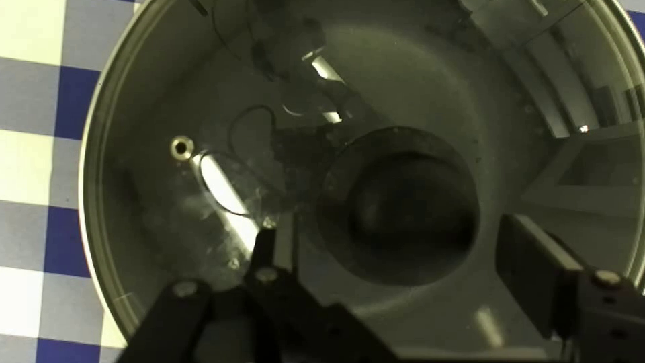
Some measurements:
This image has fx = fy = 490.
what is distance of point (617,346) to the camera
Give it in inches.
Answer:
roughly 3.7 inches
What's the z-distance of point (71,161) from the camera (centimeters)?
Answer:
roughly 30.0 centimeters
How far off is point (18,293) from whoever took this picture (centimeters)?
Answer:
roughly 30.9 centimeters
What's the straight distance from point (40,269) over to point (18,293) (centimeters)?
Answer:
roughly 2.2 centimeters
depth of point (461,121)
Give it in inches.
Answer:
roughly 11.7 inches
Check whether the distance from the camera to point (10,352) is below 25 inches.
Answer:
yes
